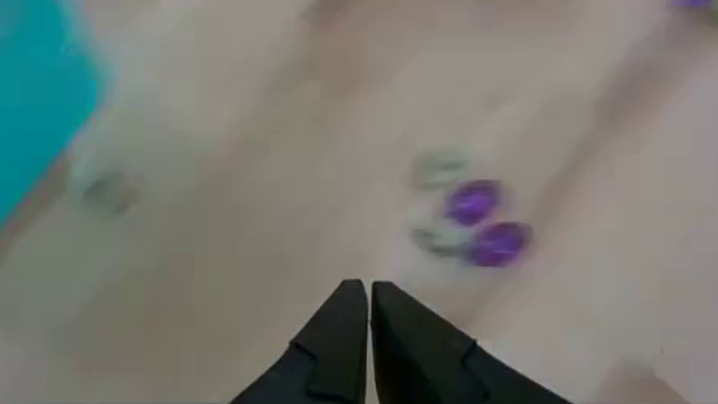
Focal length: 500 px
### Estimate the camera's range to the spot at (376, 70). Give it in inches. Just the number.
7.6

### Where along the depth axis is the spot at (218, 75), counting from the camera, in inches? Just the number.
7.3

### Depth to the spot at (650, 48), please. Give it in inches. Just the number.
8.1

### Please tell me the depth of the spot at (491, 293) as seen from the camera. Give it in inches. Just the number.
7.4

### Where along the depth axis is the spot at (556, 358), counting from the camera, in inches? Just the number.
7.4

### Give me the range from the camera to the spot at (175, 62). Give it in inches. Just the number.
7.2

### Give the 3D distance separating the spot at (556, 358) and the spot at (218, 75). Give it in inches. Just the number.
6.4

